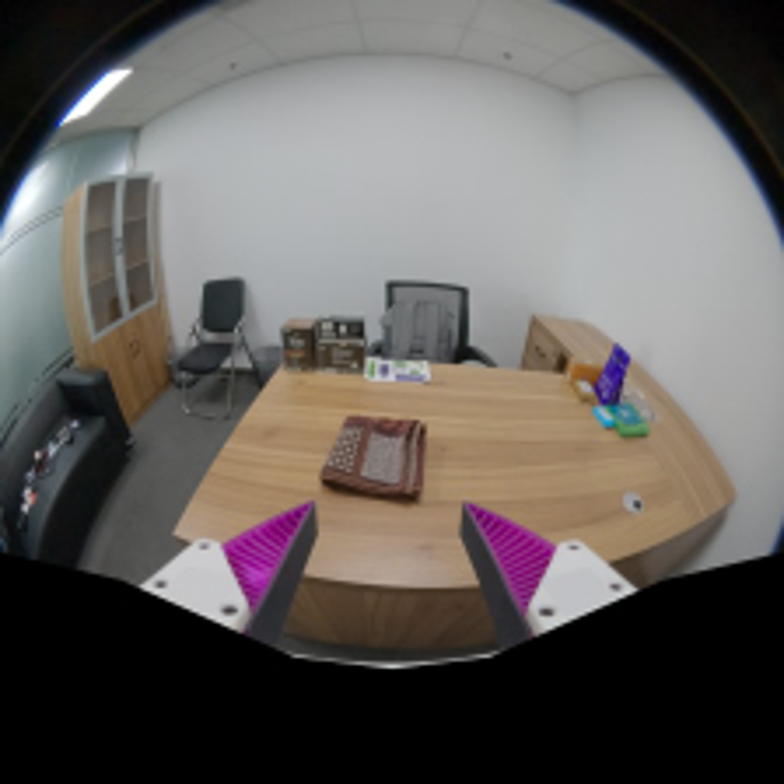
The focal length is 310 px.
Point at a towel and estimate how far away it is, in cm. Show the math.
Position in the image: (369, 456)
Endpoints: (331, 453), (422, 460)
Apparent size = sqrt((422 - 331)^2 + (460 - 453)^2) = 91 px
Actual size: about 17.2 cm
Distance = focal length * actual size / apparent size = 310 * 17.2 / 91 = 58.6 cm
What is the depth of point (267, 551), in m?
0.103
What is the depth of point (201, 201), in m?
1.543
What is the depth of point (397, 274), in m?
1.879
